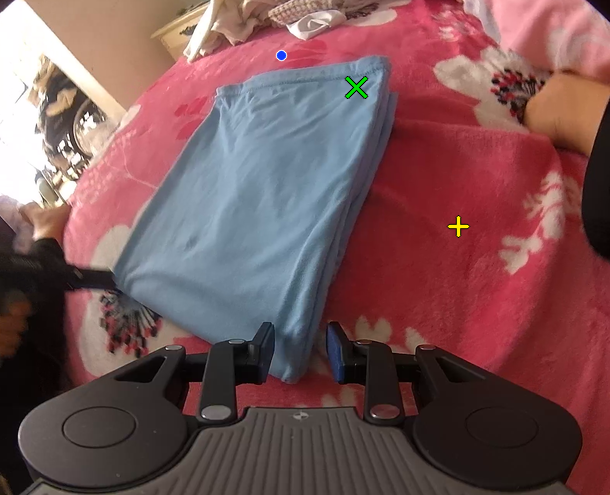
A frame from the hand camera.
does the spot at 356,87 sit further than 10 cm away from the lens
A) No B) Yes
B
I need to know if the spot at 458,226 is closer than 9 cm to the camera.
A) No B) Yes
A
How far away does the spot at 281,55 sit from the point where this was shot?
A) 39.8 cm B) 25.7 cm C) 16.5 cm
A
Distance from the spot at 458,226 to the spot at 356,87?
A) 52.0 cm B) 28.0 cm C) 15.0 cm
C
